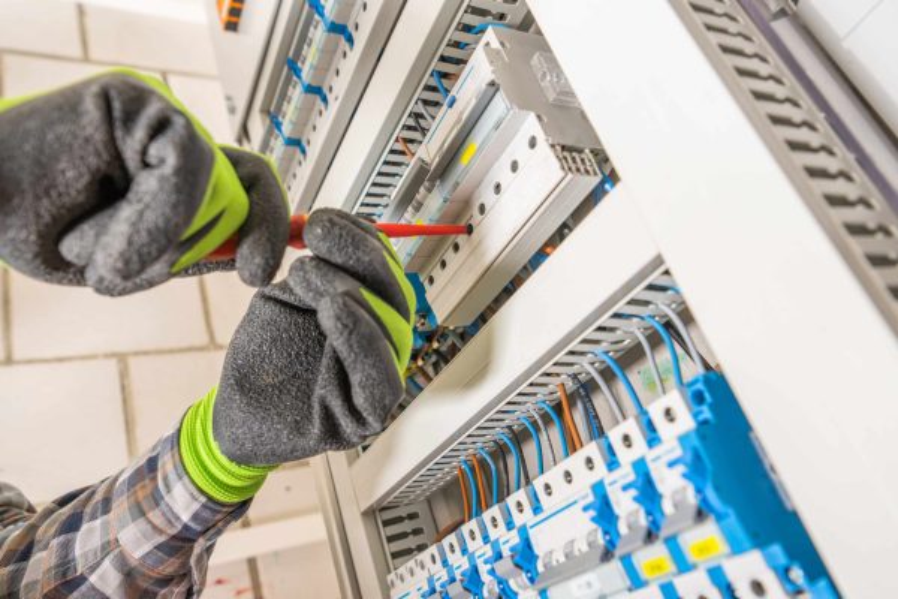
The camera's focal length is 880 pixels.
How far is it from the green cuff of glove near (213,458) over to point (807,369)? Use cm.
Just about 34.3 centimeters.

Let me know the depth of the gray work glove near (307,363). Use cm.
Close to 48.3 centimeters.

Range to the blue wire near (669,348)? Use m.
It's about 0.448 meters away.

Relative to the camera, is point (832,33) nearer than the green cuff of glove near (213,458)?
yes

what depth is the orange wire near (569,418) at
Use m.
Depth: 0.506 meters.

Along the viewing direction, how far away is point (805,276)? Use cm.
33.9 centimeters or so.

